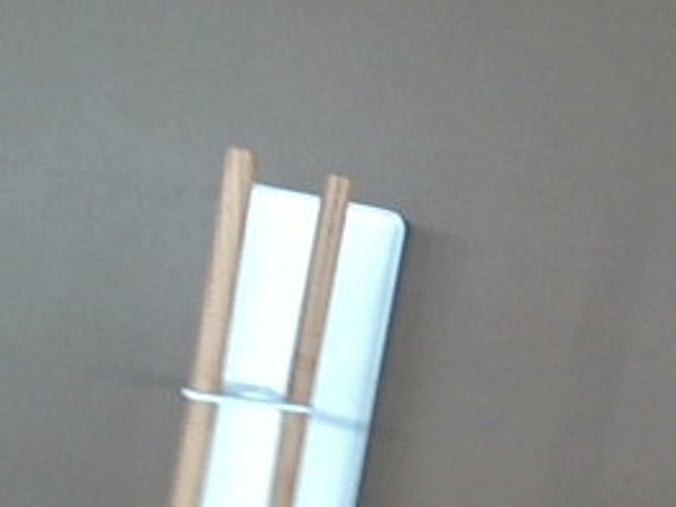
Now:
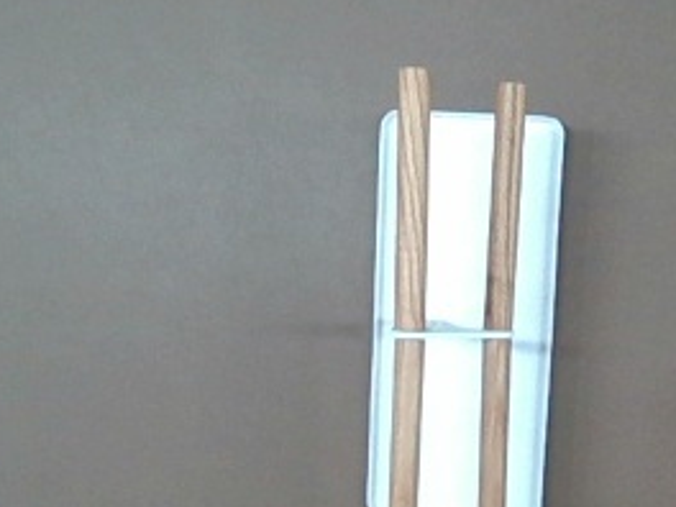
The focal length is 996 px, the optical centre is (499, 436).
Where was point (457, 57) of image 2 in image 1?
[313, 143]
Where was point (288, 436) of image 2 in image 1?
[101, 477]
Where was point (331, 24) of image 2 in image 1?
[200, 94]
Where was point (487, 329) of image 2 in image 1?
[287, 401]
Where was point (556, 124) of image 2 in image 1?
[397, 219]
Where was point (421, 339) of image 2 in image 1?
[213, 402]
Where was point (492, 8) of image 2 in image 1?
[353, 104]
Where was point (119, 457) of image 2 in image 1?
out of view
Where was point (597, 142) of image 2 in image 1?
[434, 241]
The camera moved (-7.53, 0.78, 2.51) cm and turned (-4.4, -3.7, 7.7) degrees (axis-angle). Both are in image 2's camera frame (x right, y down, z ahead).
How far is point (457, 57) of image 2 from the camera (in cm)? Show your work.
In image 1: (313, 143)
Lens distortion: small
Corrected for the turn = (313, 143) rotated by (4.4, 3.7, -7.7) degrees = (332, 86)
Parallax in x = 332 − 457 = -125 px
Pixels from centre = 332 − 499 = -167 px
Depth = (focal length × move right − pixels from centre × move ahead) ÷ parallax = (996 × (-7.53) − (-167) × 2.51) ÷ (-125) = (-7499.88 − (-419.17)) ÷ (-125) = -7080.71 ÷ (-125) = 56.6 cm
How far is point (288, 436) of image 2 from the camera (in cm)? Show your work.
In image 1: (101, 477)
Lens distortion: small
Corrected for the turn = (101, 477) rotated by (4.4, 3.7, -7.7) degrees = (178, 448)
Parallax in x = 178 − 288 = -110 px
Pixels from centre = 178 − 499 = -321 px
Depth = (focal length × move right − pixels from centre × move ahead) ÷ parallax = (996 × (-7.53) − (-321) × 2.51) ÷ (-110) = (-7499.88 − (-805.71)) ÷ (-110) = -6694.17 ÷ (-110) = 60.9 cm
